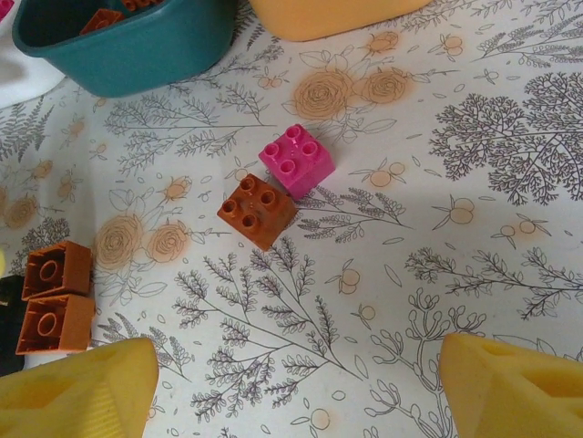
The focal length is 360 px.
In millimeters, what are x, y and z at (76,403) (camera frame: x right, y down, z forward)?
(-38, 32, 62)

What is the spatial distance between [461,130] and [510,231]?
0.065 m

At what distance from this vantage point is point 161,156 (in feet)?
0.859

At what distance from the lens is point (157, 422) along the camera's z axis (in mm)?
188

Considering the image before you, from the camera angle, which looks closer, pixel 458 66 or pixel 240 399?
pixel 240 399

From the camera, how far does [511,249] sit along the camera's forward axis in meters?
0.172

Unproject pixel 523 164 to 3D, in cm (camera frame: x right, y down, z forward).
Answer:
(12.1, -2.9, 18.6)

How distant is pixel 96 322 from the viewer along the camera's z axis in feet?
0.730

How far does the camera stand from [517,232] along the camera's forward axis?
0.573 feet

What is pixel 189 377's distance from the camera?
7.58 inches

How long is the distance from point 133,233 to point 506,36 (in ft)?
0.895

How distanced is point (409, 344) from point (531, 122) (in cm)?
13.8

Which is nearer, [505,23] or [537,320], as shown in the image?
[537,320]

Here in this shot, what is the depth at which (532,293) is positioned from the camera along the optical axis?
0.163 meters

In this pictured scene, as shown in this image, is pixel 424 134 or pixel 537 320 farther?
pixel 424 134

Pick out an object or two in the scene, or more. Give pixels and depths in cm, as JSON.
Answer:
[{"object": "pink lego", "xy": [296, 161], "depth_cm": 20.3}]

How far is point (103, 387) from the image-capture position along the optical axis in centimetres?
7.0

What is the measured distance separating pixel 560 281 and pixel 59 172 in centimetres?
34.5
